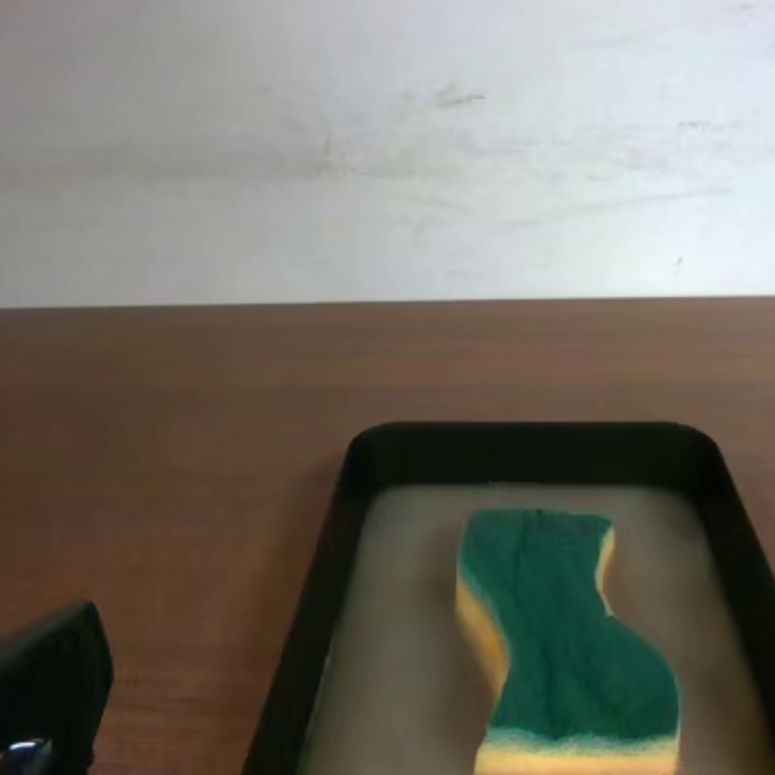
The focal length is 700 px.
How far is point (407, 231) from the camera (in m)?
0.602
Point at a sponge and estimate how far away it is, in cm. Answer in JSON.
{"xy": [586, 687], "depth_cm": 24.6}
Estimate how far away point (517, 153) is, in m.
0.564
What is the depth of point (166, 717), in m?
0.277
